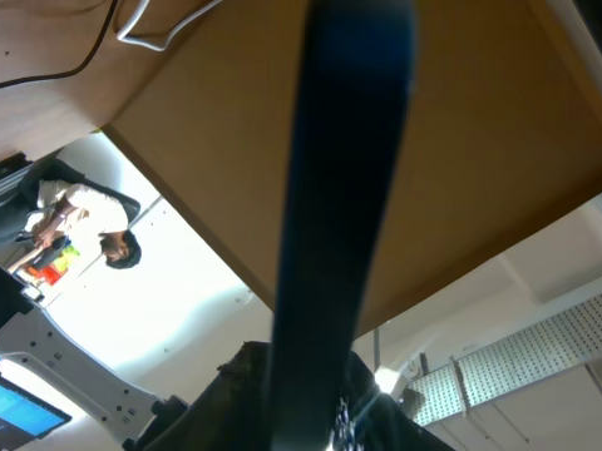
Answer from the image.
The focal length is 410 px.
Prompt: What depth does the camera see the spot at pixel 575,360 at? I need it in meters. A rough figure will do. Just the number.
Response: 2.68

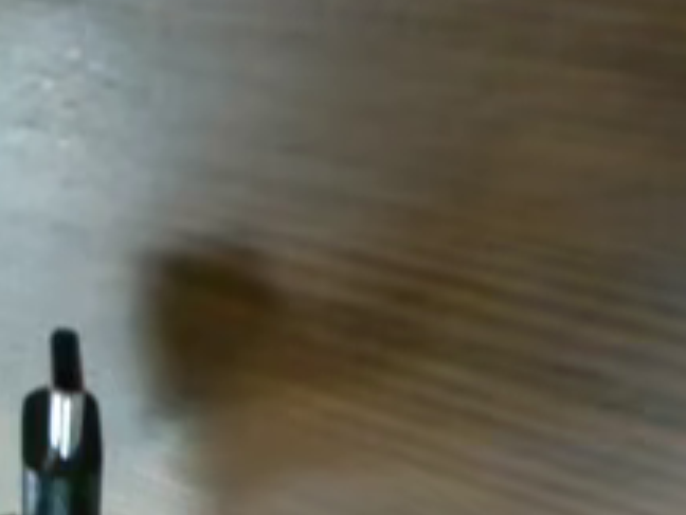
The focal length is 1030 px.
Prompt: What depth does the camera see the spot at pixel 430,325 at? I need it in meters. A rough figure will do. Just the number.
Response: 0.07

